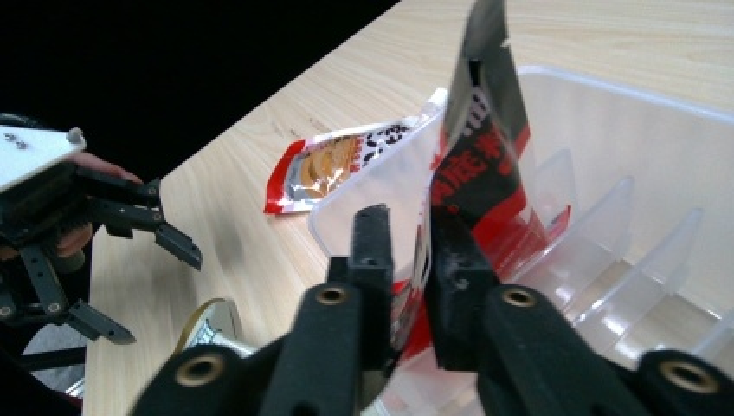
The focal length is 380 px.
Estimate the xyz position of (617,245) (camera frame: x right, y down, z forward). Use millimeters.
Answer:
(117, 17, 174)

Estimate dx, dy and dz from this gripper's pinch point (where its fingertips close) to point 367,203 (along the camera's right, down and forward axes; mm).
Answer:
(-8, -11, 70)

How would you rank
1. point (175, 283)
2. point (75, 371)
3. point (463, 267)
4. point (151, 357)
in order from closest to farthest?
point (463, 267), point (151, 357), point (175, 283), point (75, 371)

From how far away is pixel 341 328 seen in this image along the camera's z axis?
0.06 meters

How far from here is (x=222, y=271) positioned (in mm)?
311

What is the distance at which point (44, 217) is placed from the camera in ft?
0.80

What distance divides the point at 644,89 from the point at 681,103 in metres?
0.16

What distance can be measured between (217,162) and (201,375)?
42.2 centimetres

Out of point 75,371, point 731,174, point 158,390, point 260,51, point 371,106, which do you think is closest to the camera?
point 158,390

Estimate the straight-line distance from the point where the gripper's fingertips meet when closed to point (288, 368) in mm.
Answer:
63

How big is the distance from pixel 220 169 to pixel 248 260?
0.17 meters

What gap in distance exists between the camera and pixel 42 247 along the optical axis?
24.3 centimetres

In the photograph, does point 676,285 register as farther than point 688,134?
Yes

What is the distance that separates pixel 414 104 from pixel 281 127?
163 mm

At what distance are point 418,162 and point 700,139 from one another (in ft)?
0.35

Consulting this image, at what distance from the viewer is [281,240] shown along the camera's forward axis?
304mm

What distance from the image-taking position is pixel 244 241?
0.32 meters

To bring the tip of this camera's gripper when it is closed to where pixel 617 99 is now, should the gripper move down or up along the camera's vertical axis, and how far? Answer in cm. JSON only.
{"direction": "up", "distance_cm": 5.0}

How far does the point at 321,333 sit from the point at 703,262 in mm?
170

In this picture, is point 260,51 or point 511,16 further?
point 260,51

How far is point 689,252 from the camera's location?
15.1 cm

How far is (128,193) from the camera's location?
277 mm

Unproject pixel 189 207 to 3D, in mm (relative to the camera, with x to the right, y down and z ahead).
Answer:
(-189, -2, 402)

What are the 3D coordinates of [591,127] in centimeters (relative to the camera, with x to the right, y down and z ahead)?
(9.5, -3.4, 15.6)

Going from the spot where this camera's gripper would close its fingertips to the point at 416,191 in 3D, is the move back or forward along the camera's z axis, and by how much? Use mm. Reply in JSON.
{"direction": "forward", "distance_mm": 78}

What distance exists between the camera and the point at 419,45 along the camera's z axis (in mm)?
420

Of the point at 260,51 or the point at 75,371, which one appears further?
the point at 75,371
